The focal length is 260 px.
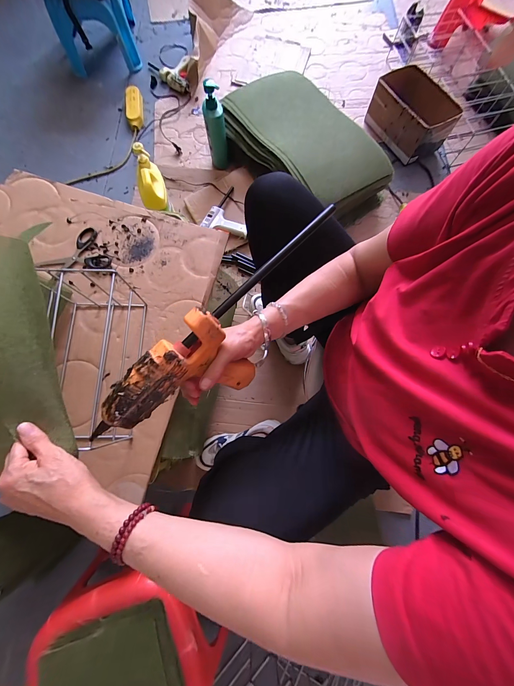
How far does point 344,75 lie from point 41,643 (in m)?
1.94

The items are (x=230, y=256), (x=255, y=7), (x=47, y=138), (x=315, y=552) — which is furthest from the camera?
(x=255, y=7)

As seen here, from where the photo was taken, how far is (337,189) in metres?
0.83

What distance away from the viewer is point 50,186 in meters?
0.57

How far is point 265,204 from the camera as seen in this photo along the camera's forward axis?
0.51 meters

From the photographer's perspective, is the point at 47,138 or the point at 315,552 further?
the point at 47,138

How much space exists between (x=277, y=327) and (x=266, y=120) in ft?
2.85

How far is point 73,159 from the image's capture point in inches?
40.51

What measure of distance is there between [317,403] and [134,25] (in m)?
1.79

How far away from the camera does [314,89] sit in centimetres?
93.4

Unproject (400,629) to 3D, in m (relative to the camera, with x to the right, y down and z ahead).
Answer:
(0.094, 0.187, 0.173)

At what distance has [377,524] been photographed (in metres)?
0.69

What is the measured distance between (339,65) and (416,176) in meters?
0.64

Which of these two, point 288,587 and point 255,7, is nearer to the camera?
point 288,587

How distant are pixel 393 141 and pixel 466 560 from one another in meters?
1.31

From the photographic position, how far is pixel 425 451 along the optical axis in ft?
0.79

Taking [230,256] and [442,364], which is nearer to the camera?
[442,364]

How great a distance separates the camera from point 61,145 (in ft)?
3.33

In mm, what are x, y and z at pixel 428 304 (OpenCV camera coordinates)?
(171, -38, 263)

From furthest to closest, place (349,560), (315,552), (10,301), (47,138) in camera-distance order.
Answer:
(47,138), (10,301), (315,552), (349,560)

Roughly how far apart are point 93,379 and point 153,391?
0.27m

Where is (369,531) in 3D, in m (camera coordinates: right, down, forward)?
(0.288, 0.483, 0.675)

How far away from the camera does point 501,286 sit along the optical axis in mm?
202
